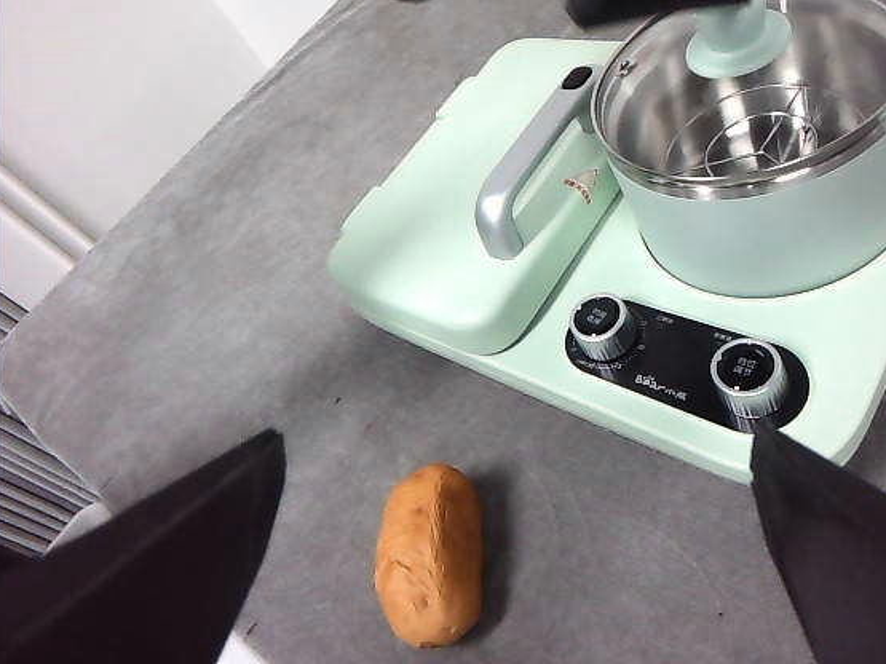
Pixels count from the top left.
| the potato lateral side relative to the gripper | left |
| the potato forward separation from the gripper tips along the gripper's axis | 7.4 inches |
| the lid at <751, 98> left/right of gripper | right |
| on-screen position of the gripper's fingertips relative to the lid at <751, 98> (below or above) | below |
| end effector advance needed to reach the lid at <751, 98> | 11.4 inches |
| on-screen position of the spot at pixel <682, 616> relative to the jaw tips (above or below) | below |
